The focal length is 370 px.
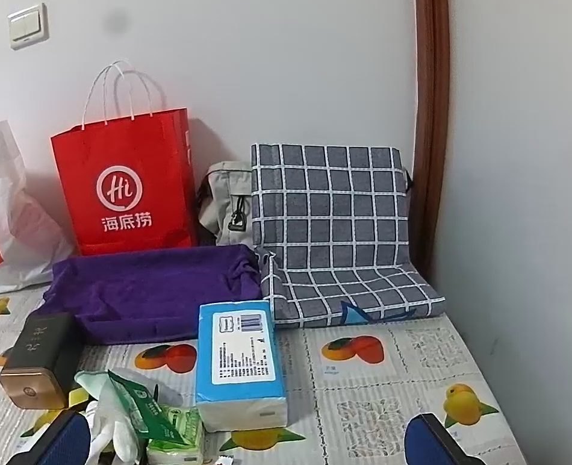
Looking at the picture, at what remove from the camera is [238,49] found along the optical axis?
658 millimetres

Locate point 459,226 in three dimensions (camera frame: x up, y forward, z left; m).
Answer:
(0.025, 0.702, -0.354)

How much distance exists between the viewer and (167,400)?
0.380m

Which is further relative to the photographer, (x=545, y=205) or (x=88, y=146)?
(x=88, y=146)

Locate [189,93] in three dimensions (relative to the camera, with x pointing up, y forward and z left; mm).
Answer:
(280, 676, 179)

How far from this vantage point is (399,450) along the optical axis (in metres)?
0.321

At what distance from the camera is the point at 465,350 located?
1.525 ft

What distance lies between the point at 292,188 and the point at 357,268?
0.567 ft

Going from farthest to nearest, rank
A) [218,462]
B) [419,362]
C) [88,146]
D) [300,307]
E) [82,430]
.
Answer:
[88,146] > [300,307] > [419,362] > [218,462] > [82,430]

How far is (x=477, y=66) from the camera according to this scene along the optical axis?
571mm

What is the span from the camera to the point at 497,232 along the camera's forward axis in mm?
580

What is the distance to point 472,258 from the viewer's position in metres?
0.659

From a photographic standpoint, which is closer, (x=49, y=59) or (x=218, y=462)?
(x=218, y=462)

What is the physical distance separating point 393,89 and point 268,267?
47.5 centimetres

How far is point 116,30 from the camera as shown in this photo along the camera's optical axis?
0.596m

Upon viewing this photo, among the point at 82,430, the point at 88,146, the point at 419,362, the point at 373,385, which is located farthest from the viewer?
the point at 88,146

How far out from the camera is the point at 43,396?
1.114 ft

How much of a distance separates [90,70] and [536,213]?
82.0cm

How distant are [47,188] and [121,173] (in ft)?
0.820

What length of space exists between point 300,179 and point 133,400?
42.0 centimetres

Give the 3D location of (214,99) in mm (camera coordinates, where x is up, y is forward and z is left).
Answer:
(266, 690, 133)

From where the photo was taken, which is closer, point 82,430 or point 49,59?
point 82,430

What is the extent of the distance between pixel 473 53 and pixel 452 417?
0.610 meters
